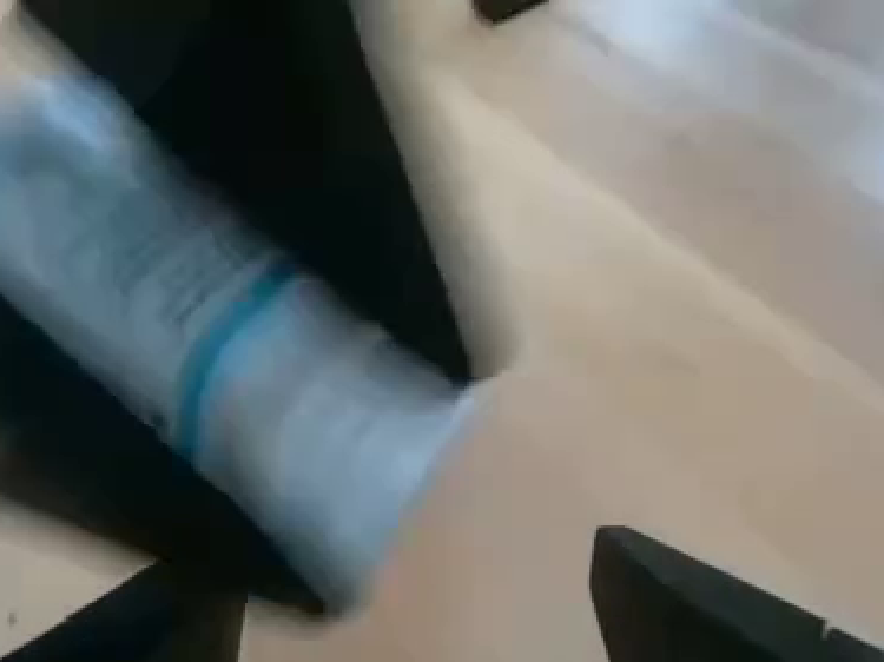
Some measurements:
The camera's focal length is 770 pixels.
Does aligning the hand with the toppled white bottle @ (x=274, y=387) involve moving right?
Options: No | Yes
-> No
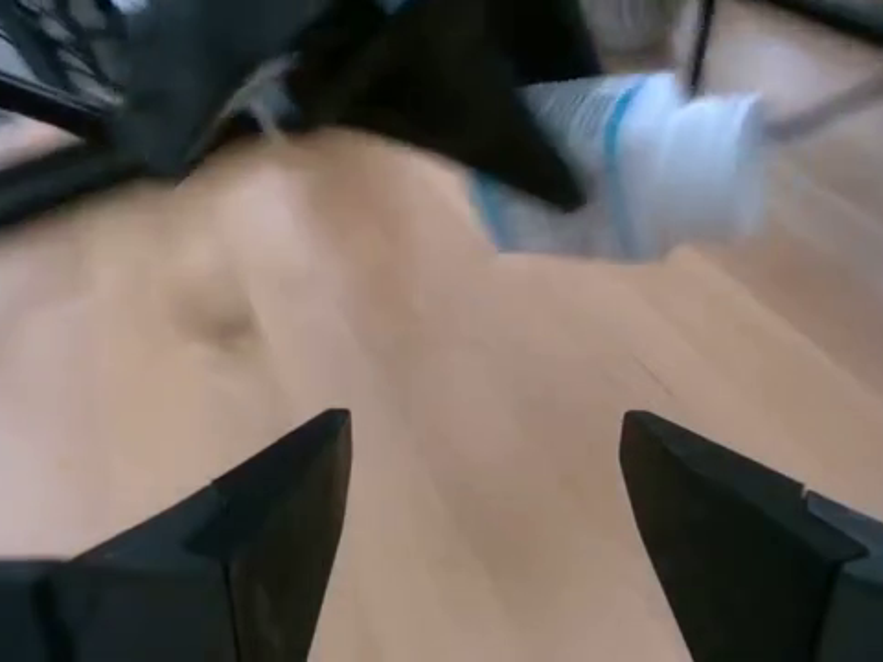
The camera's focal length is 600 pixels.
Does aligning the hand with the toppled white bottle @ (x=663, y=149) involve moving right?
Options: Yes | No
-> Yes
